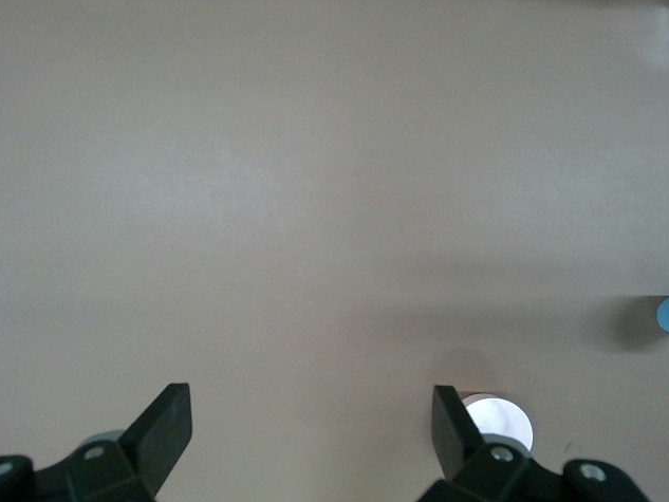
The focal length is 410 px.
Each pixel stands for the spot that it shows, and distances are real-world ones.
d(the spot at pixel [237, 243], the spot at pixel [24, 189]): 32.3 cm
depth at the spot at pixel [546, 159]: 58.5 cm
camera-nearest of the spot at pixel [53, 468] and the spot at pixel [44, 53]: the spot at pixel [53, 468]
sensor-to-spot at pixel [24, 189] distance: 60.1 cm
